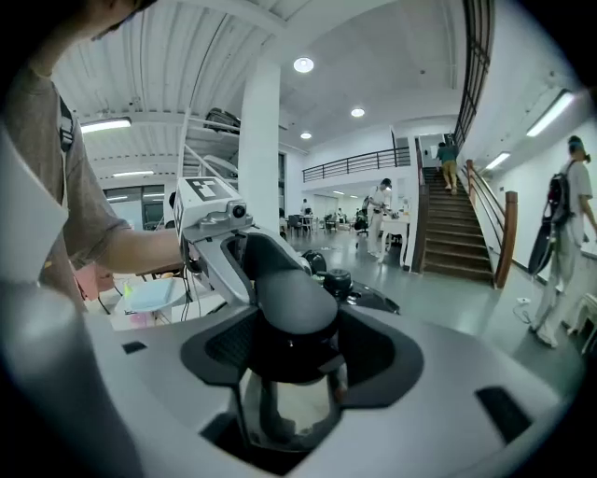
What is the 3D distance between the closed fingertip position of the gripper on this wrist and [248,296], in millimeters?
34

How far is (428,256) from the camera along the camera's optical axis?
181.3 centimetres

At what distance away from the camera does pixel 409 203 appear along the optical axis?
2.198 m

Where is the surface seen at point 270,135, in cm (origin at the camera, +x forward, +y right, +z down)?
(96.5, -22.5, -79.4)

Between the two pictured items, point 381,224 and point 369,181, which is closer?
point 381,224

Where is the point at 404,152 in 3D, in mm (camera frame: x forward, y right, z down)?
(4325, 4214, -3324)

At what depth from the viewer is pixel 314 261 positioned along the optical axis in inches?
61.81

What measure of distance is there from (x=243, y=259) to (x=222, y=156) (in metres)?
1.788

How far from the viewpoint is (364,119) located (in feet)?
15.405

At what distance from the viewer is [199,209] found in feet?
0.474

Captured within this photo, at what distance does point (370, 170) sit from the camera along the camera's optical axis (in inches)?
210.09

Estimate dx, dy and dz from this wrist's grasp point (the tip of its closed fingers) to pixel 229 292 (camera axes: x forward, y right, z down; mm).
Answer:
(2, -52, -5)

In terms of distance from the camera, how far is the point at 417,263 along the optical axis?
1.693 m

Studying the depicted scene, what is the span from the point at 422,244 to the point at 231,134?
2.638 meters

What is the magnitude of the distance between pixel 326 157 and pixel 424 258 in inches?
262.14

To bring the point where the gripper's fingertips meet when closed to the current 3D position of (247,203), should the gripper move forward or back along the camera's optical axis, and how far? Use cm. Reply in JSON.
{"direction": "forward", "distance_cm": 85.4}

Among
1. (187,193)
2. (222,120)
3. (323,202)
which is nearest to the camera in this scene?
(187,193)

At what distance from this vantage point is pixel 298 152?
22.688 feet

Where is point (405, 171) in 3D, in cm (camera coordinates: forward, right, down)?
(434.0, 408.6, -248.0)

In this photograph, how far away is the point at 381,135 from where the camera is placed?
15.910ft

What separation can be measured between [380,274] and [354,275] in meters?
0.407

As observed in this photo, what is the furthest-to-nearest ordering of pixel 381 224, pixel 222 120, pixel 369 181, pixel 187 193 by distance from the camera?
pixel 369 181 > pixel 381 224 > pixel 222 120 > pixel 187 193

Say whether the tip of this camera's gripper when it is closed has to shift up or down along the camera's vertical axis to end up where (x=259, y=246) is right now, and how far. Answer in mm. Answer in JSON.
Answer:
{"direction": "up", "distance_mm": 40}

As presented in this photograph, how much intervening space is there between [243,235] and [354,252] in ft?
10.174

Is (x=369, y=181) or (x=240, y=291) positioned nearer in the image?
(x=240, y=291)

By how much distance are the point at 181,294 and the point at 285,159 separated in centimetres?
719.4

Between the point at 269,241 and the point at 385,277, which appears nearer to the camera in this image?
the point at 269,241
